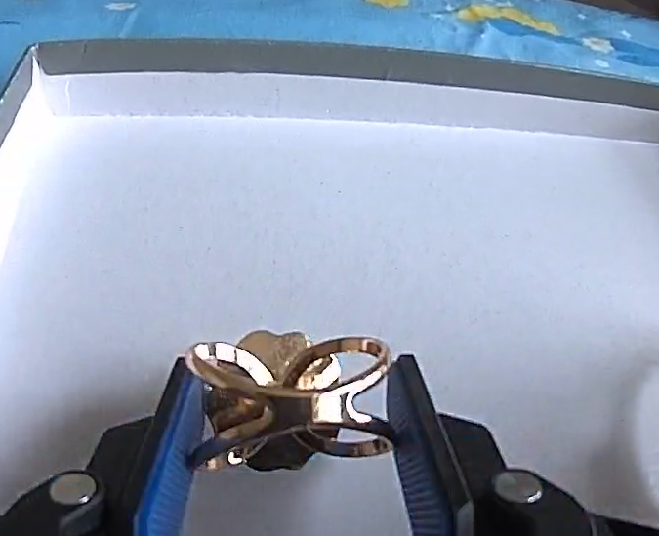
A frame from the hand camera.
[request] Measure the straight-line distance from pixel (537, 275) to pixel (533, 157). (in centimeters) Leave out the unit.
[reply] 5.9
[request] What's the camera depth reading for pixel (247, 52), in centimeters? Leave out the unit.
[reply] 19.2
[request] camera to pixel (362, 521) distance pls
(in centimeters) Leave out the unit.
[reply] 13.1
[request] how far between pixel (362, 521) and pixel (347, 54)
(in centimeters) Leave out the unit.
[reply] 14.8
